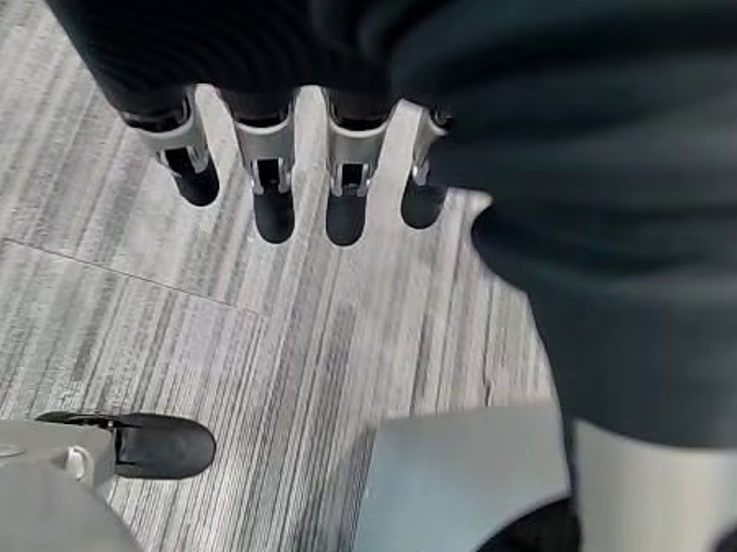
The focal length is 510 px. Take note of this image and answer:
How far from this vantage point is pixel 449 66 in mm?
55

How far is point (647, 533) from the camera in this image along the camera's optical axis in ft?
0.28

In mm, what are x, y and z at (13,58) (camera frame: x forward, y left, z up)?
(573, 409, 251)

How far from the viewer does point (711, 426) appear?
7.0 centimetres

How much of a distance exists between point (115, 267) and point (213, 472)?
254 mm

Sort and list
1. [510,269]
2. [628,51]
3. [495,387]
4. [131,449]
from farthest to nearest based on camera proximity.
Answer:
[495,387]
[131,449]
[510,269]
[628,51]

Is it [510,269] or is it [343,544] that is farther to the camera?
[343,544]

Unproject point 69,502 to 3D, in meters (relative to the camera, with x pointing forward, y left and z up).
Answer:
(0.201, 0.126, -0.095)

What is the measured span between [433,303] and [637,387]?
2.120ft

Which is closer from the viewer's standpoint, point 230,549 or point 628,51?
point 628,51

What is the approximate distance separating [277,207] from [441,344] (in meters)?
0.55

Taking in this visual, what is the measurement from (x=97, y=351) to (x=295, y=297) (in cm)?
23.4

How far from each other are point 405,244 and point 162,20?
666mm

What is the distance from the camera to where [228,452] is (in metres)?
0.55

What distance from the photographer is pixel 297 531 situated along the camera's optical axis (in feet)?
1.83

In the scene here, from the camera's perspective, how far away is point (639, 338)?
65 millimetres

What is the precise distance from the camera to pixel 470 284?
749 millimetres

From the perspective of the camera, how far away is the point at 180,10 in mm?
58

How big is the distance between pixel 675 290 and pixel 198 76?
0.225 ft

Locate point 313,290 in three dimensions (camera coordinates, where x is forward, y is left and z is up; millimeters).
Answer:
(646, 71, -19)

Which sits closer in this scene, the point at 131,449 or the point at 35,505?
the point at 35,505

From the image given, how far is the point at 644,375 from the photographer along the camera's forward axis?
0.07m

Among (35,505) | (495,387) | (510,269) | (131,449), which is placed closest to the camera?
(510,269)
